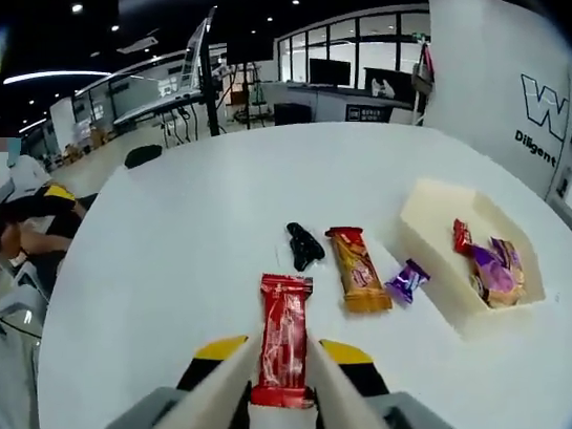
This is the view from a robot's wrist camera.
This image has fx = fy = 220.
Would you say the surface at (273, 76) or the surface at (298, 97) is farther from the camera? surface at (273, 76)
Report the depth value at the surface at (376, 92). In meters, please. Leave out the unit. 1.82
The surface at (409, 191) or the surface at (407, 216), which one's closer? surface at (407, 216)
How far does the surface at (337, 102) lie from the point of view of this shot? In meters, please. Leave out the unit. 1.83
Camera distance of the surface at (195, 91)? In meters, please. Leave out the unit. 0.52
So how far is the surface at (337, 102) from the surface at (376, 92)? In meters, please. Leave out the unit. 0.45
